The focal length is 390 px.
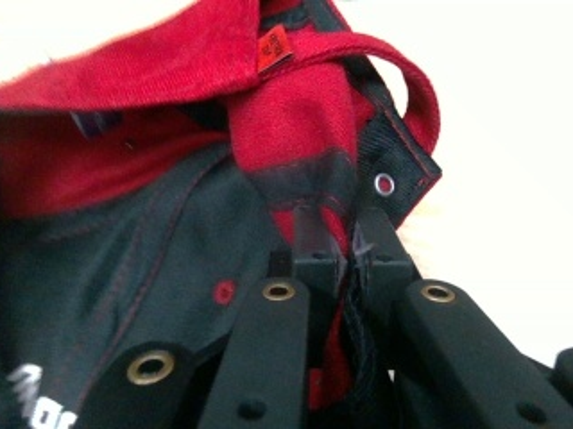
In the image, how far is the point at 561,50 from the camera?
24.1 cm

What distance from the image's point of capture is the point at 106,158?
0.559ft

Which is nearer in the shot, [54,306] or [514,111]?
[54,306]

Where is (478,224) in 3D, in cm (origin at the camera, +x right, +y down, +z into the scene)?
(9.0, 0.5, 17.8)

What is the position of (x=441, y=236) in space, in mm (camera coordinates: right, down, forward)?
(71, 10, 176)

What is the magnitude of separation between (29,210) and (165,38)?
9.9 cm

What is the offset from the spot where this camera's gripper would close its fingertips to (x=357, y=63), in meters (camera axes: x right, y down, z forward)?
(0.011, -0.057, 0.011)

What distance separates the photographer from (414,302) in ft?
0.23

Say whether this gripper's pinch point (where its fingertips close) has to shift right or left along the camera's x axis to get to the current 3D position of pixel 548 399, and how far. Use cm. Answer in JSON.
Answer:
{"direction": "right", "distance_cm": 2.2}

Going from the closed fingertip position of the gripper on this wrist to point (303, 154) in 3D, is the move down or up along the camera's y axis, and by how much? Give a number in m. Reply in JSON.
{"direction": "up", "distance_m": 0.025}

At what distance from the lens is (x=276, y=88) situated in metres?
0.11

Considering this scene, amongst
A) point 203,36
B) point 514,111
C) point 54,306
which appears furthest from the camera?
point 514,111

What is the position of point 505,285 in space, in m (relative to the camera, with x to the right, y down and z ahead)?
(0.094, 0.030, 0.163)

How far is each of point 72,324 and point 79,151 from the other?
7.3cm

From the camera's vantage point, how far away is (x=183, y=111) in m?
0.17

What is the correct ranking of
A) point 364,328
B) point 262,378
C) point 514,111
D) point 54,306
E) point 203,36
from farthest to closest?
point 514,111 → point 54,306 → point 203,36 → point 364,328 → point 262,378

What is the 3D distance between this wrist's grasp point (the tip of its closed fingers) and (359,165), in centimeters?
2.9

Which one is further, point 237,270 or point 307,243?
point 237,270

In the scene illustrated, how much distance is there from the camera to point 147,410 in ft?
0.17

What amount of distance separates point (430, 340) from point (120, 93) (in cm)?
11.5

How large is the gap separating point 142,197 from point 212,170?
0.03 m

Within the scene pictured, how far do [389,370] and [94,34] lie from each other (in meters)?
0.27

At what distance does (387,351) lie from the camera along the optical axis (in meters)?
0.08

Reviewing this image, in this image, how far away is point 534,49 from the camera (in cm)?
24.3

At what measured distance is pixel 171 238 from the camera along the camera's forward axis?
0.538 feet

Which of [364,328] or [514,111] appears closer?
[364,328]

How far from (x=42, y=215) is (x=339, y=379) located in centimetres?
15.1
